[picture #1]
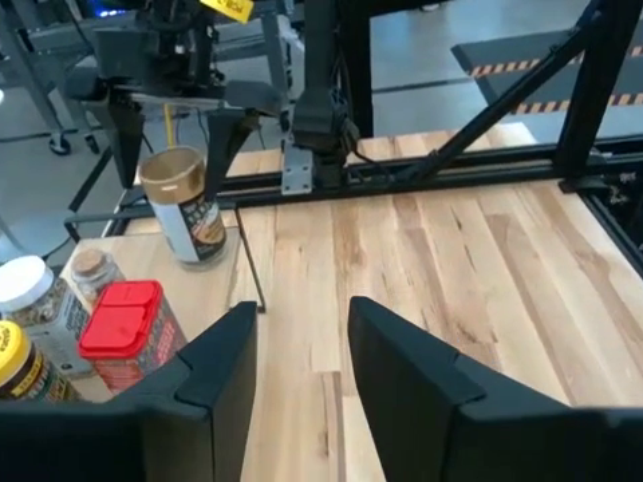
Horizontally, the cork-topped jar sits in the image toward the left.
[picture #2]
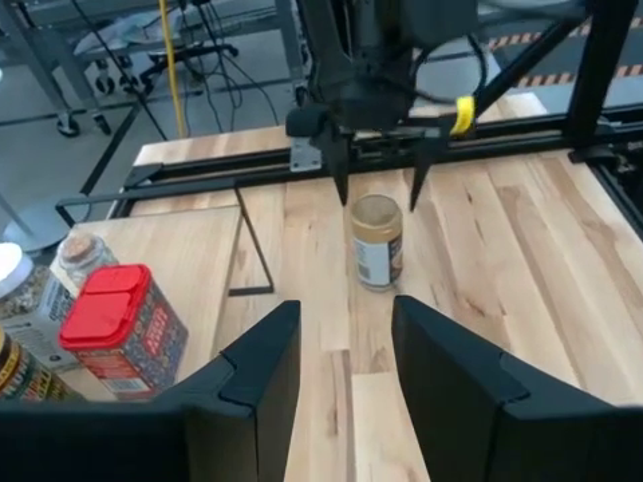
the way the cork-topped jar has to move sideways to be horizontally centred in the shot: right.
